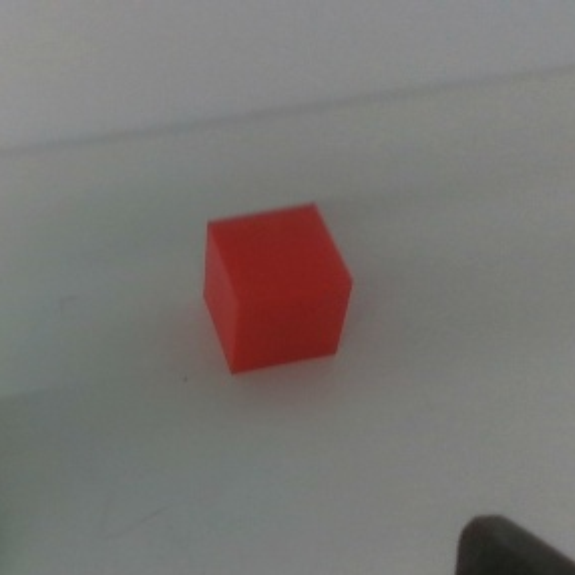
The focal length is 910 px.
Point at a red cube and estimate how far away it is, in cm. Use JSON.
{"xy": [278, 288], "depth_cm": 38.9}
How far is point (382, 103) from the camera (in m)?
0.548
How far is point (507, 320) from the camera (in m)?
0.440
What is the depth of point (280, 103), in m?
0.531
